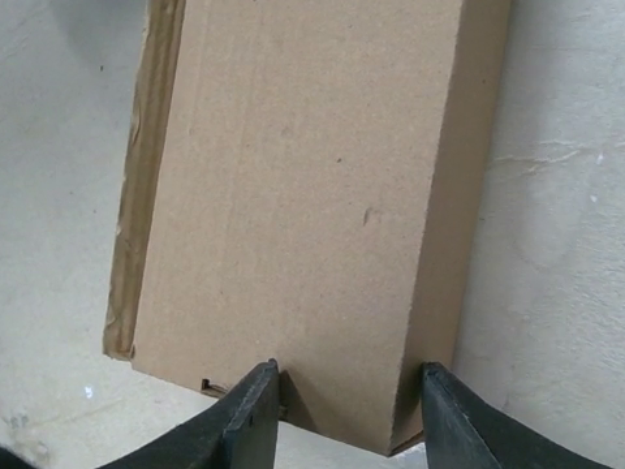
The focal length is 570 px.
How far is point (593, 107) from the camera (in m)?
0.168
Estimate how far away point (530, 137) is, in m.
0.176
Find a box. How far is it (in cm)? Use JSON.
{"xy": [327, 86], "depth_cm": 14.9}
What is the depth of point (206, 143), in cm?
16.6
